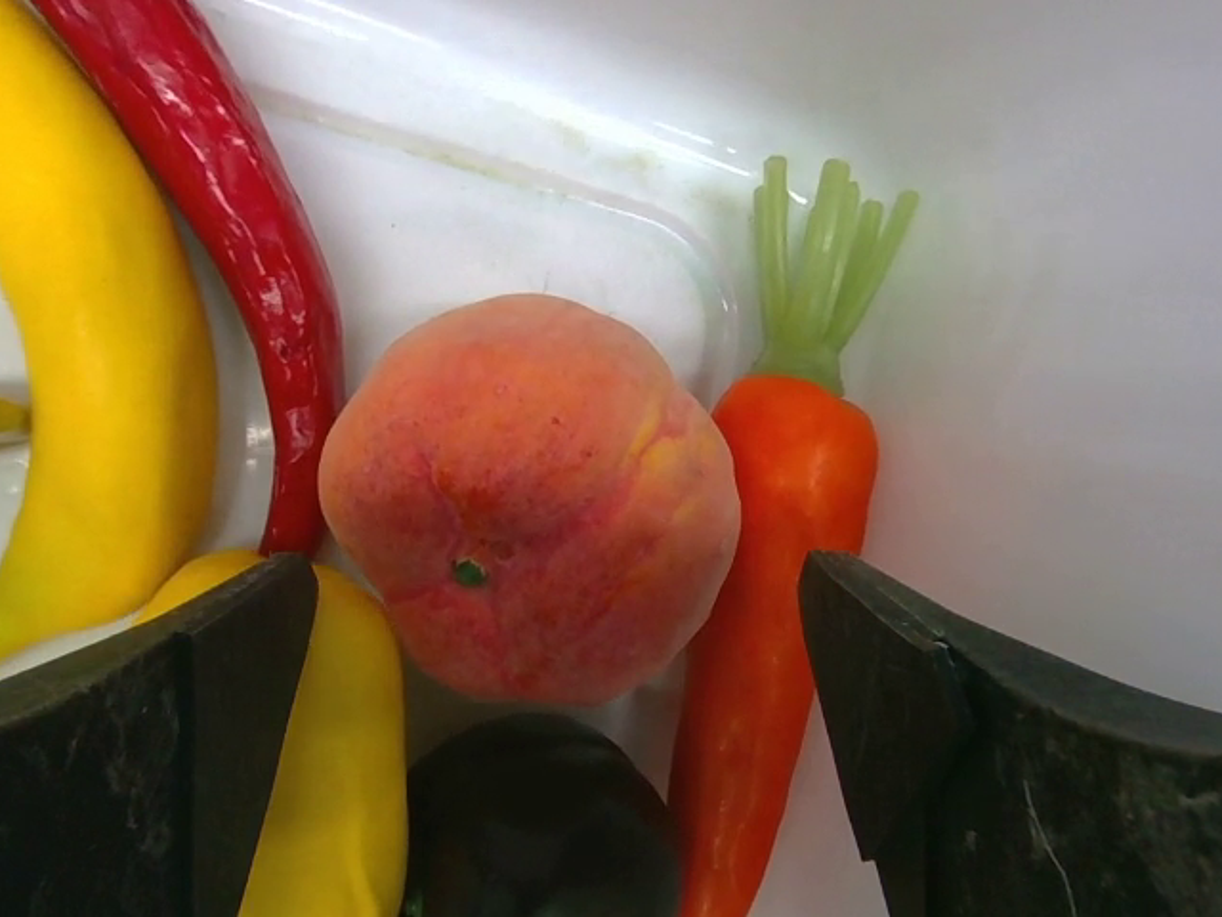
<question>The peach width?
(A) 116 millimeters (B) 203 millimeters (C) 66 millimeters</question>
<answer>(C) 66 millimeters</answer>
